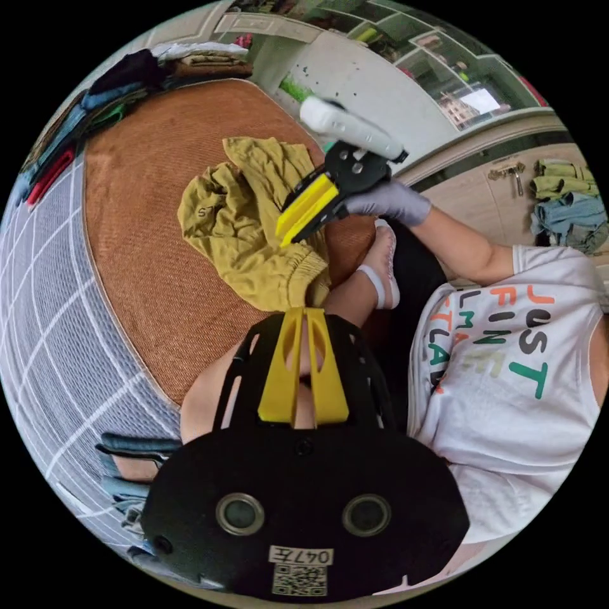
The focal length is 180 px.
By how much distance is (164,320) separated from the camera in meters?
0.396

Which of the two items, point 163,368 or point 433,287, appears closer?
point 163,368

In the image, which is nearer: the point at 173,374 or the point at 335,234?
the point at 173,374

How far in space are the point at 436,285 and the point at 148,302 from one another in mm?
1087

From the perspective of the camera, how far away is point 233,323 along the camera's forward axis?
0.482 metres

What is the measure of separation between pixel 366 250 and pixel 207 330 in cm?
68.9

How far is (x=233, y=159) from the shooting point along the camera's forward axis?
47.9 centimetres

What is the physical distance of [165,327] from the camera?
0.396m

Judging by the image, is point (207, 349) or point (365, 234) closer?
point (207, 349)

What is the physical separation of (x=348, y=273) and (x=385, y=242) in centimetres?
22.1

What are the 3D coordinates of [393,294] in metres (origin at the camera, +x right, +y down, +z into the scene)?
(0.346, -0.065, 0.663)

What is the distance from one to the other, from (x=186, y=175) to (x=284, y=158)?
0.381 metres

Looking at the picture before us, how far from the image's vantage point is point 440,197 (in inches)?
45.51

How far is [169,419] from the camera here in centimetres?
39.0

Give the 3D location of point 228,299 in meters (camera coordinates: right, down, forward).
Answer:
(-0.223, -0.034, 0.479)

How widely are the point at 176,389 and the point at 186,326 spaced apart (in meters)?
0.185

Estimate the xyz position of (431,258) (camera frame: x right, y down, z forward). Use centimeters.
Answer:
(62.1, -26.1, 74.1)

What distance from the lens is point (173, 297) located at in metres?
0.411

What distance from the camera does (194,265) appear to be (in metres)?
0.441

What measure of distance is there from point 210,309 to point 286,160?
0.634 metres

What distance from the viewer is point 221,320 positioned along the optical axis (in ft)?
1.534
